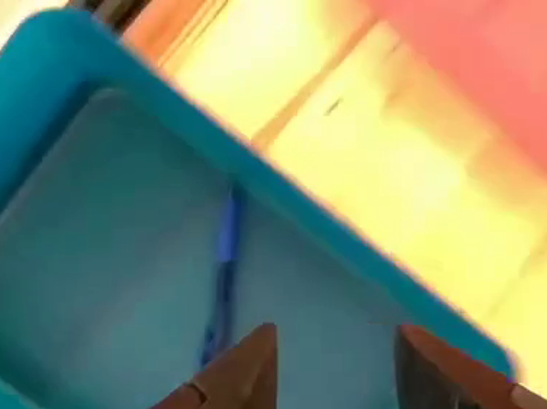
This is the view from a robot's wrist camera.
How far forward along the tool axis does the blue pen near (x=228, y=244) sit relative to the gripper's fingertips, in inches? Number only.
5.6

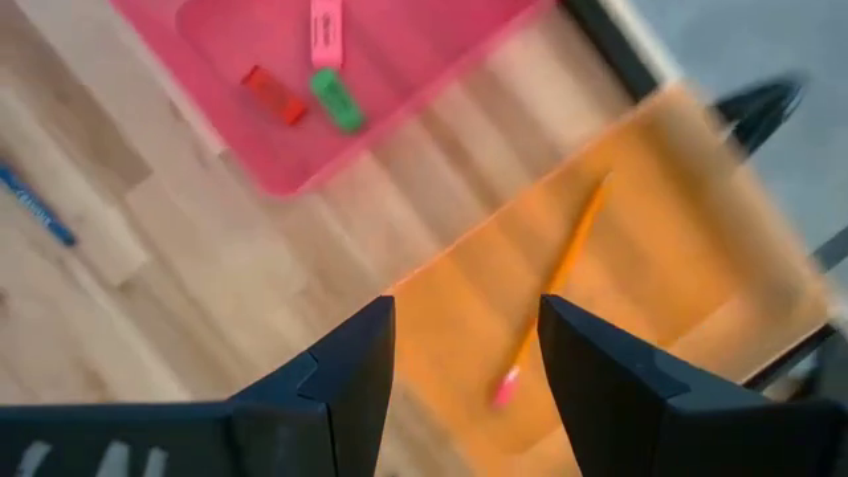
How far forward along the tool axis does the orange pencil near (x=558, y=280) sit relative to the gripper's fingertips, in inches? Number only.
8.1

